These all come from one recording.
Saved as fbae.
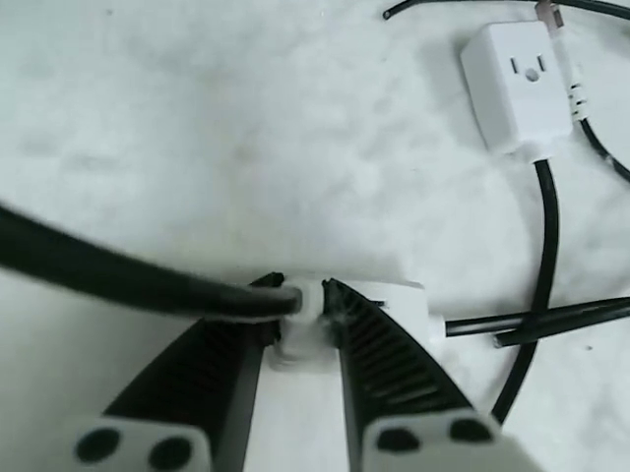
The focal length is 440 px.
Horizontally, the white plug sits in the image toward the right.
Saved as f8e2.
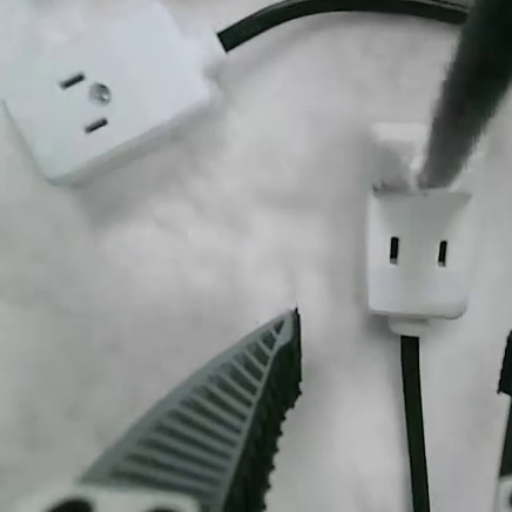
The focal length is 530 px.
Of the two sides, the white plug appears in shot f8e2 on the left.
